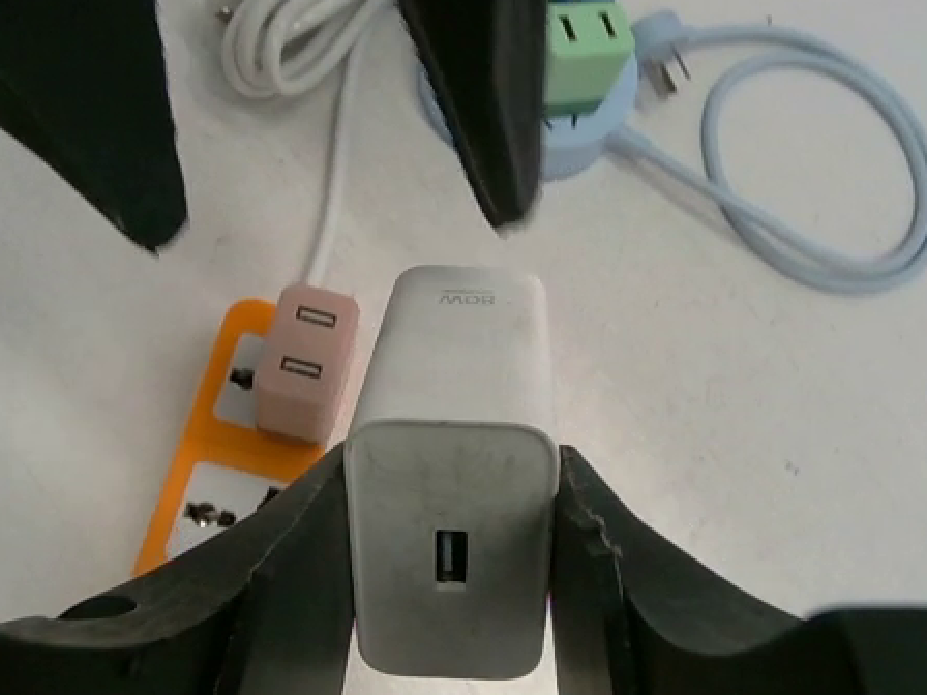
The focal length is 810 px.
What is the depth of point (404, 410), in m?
0.12
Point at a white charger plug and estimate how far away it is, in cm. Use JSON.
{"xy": [452, 454], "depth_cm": 11.8}
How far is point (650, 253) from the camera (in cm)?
38.9
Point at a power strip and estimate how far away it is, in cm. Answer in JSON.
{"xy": [230, 466], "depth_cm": 27.8}
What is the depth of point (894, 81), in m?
0.47
